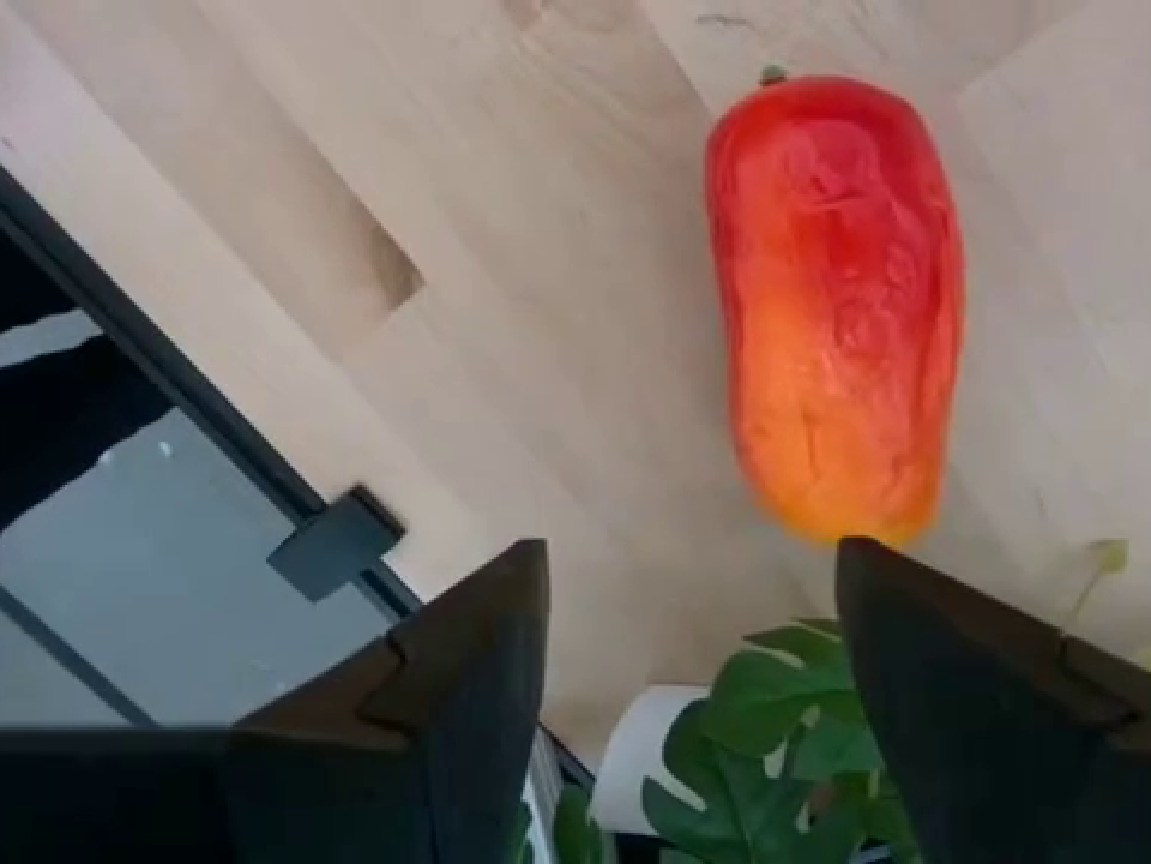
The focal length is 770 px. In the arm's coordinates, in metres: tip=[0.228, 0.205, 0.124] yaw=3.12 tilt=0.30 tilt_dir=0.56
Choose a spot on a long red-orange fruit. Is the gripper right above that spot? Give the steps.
Long red-orange fruit: at (838, 303)
Where the gripper would land: (745, 363)
Offset right in the image ≈ 0.018 m
Offset up in the image ≈ 0.014 m
Image right, in the arm's axes = (cos(yaw), sin(yaw)) = (cos(3.12), sin(3.12)) = (-1.000, 0.022)
Image up, in the arm's axes = (-sin(yaw), cos(yaw)) = (-0.022, -1.000)
Move = offset right × image right + offset up × image up = 0.018 × (-1.000, 0.022) + 0.014 × (-0.022, -1.000) = (-0.018, -0.014) m
Target = tip + move = (0.228, 0.205) + (-0.018, -0.014) = (0.210, 0.191) m
Distance to move = √((-0.018)² + (-0.014)²) = 0.023 m
Lined up (within 0.02 m)? 0.023 ≥ 0.02, so no
